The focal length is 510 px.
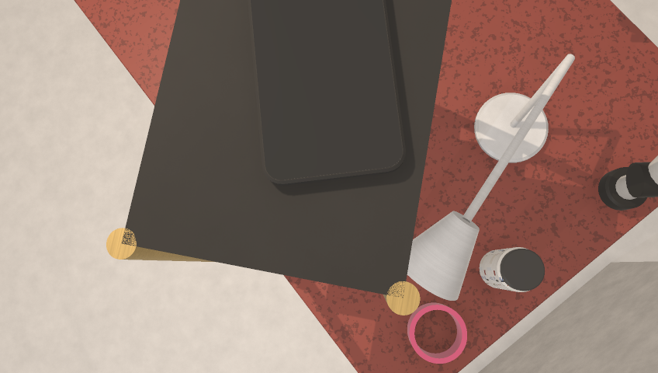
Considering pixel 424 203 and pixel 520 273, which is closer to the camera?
pixel 520 273

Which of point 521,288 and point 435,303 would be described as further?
point 435,303

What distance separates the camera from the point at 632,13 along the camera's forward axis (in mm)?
1894

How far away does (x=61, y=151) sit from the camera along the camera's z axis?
1.985 metres

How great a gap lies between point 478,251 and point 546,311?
1048mm

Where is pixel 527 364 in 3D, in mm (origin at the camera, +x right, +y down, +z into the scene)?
(581, 522, 1498)

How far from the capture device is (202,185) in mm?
284

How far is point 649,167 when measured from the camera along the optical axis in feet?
2.464

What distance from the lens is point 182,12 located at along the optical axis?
0.986ft

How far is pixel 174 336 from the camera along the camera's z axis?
6.043 feet

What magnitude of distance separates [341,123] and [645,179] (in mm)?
657

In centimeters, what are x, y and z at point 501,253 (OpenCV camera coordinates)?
(25.9, 10.1, 76.5)

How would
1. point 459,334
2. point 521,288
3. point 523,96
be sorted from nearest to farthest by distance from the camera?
point 521,288, point 459,334, point 523,96

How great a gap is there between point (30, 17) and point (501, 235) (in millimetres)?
2082

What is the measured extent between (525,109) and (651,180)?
0.695 feet

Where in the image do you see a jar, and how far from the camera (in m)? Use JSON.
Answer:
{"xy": [512, 269], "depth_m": 0.735}

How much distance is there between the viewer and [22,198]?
1.968 m

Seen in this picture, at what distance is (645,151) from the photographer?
89.1 cm
